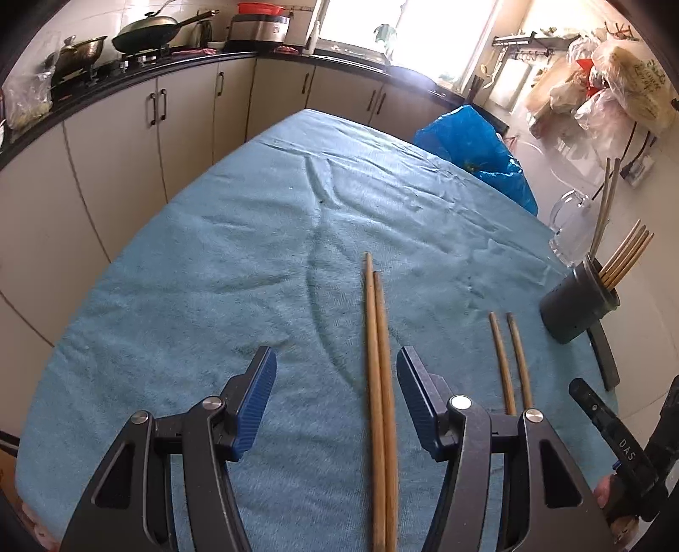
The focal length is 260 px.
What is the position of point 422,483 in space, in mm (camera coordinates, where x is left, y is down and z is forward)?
(-53, 125, 121)

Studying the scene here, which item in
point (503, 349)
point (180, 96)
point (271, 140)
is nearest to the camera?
point (503, 349)

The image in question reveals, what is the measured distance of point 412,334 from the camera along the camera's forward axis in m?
0.189

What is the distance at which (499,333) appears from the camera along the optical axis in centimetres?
21.4

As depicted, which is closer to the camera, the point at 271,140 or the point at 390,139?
the point at 271,140

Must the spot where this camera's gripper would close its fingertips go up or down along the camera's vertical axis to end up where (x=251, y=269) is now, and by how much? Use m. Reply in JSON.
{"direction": "up", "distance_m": 0.045}

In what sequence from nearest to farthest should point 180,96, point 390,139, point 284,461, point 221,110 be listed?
1. point 284,461
2. point 390,139
3. point 180,96
4. point 221,110

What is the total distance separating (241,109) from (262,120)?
0.164 meters

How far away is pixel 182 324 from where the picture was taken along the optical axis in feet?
0.467

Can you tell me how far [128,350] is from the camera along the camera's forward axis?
4.66 inches

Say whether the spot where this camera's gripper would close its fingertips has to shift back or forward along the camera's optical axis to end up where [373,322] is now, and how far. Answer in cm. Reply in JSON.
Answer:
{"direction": "forward", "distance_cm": 5.1}

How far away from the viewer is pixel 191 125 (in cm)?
85.5

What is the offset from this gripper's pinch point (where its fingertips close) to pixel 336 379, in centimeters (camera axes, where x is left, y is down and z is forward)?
(0.0, 2.4, 2.3)

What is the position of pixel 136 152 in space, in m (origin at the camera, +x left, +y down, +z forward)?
(0.703, -0.460, 0.618)

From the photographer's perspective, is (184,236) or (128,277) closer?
(128,277)

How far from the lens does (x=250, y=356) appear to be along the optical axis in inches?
5.74

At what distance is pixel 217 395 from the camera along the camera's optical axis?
125 millimetres

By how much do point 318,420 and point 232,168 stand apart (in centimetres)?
26.1

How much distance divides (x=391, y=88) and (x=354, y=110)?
239 mm

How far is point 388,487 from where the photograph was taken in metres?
0.113

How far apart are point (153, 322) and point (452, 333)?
0.225 metres

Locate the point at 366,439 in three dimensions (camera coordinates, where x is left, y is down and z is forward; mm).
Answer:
(-17, 92, 134)

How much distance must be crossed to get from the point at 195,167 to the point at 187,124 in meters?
0.260

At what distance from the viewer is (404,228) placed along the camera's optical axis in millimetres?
269

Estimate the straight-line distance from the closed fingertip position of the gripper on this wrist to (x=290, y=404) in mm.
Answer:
43

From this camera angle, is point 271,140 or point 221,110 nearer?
point 271,140

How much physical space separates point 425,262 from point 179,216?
0.234 m
